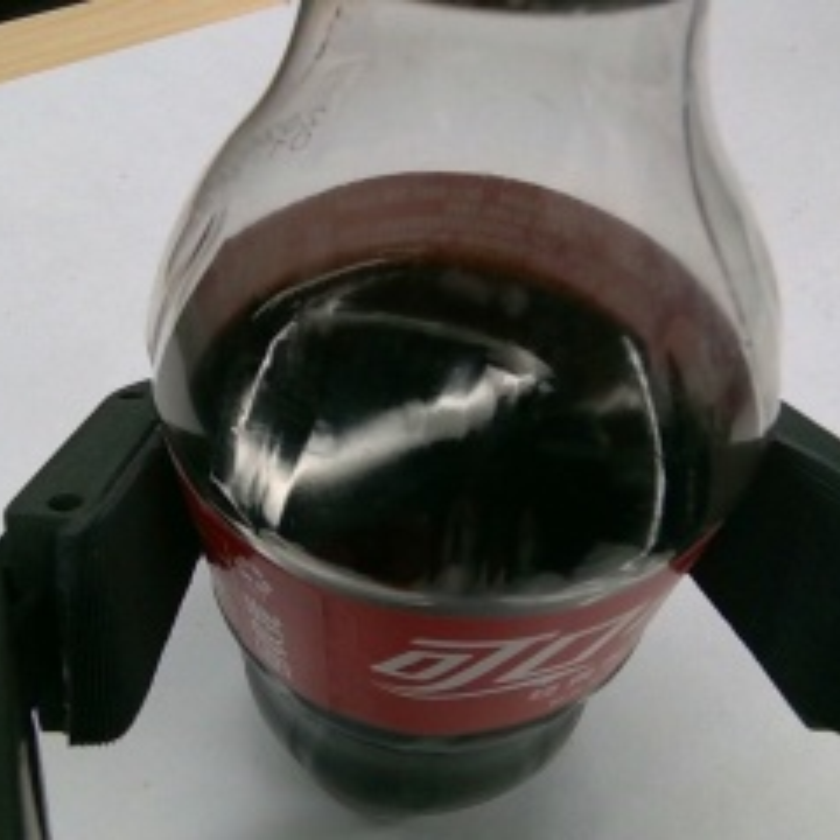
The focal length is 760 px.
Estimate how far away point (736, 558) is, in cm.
9.6
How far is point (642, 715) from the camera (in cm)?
15.2
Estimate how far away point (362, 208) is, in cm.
7.4
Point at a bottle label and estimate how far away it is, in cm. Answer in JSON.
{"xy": [421, 673], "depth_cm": 7.9}
